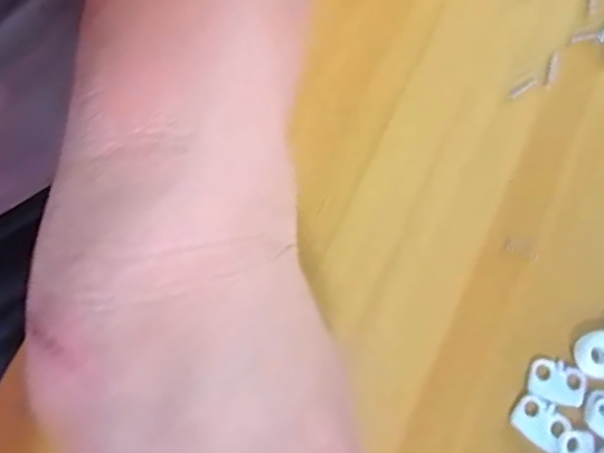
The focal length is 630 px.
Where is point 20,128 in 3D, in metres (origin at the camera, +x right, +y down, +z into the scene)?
(-0.106, -0.037, 0.236)

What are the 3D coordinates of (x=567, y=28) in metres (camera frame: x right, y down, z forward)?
(0.097, -0.073, 0.229)

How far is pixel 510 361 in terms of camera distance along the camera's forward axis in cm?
20.1

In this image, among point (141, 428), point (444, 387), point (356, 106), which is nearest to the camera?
point (141, 428)

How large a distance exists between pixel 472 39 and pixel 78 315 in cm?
16.9

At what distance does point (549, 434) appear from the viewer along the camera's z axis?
195 mm

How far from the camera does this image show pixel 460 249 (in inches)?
8.24

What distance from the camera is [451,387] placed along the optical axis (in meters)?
0.20

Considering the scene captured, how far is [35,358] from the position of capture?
0.13 m

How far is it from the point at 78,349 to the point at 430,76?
15.4 centimetres

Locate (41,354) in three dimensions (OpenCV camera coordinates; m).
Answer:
(-0.053, 0.026, 0.128)

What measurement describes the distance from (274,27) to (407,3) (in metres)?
0.09

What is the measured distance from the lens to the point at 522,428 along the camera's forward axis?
0.20 metres

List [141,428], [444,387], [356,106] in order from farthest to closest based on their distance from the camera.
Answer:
[356,106], [444,387], [141,428]

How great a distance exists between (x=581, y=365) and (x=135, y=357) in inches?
5.74

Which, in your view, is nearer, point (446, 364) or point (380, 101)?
point (446, 364)

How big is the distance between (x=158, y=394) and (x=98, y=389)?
0.038ft

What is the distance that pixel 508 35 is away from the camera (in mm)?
227

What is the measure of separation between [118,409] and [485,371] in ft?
0.40

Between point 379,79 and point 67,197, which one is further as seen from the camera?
point 379,79

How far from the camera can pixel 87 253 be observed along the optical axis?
12.9cm

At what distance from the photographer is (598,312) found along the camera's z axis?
0.679 ft

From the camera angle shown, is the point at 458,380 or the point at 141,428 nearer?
the point at 141,428
